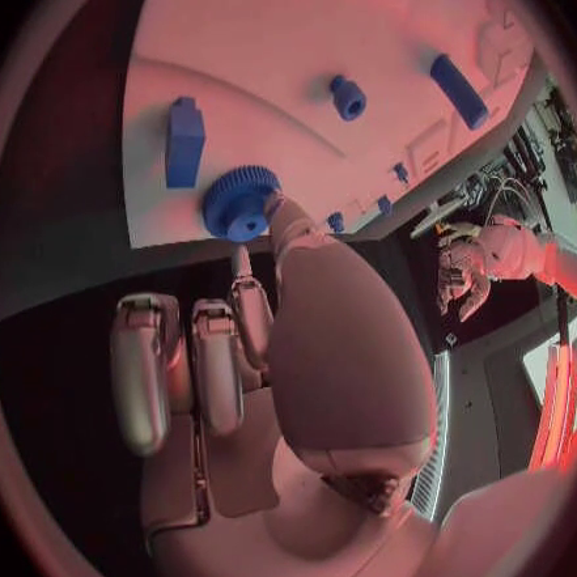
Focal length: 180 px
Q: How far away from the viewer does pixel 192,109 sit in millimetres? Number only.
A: 48
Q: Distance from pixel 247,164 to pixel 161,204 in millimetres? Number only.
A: 60
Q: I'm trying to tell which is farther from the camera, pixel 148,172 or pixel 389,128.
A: pixel 389,128
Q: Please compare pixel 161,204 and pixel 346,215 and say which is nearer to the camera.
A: pixel 161,204
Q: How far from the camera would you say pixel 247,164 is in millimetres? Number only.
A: 98
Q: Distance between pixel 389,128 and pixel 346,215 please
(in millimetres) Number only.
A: 150
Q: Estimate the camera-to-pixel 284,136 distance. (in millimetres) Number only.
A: 90
